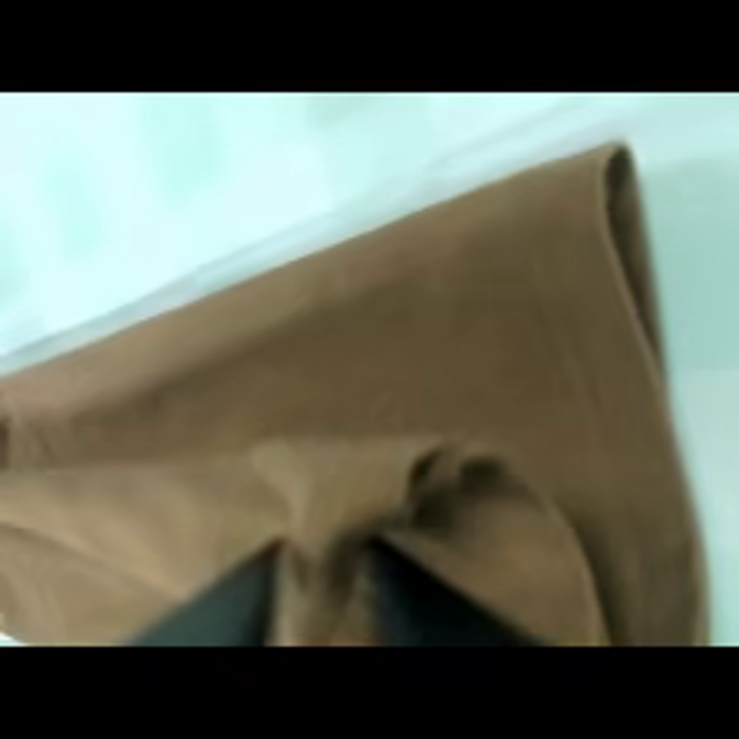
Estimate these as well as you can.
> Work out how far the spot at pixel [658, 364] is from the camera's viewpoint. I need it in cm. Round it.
17
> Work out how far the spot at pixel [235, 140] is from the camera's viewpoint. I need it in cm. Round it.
24
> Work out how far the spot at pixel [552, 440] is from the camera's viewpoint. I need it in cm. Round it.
19
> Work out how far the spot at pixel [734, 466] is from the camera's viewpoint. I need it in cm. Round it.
16
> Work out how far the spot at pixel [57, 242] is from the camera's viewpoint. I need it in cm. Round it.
33
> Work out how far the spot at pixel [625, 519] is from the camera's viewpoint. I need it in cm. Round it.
19
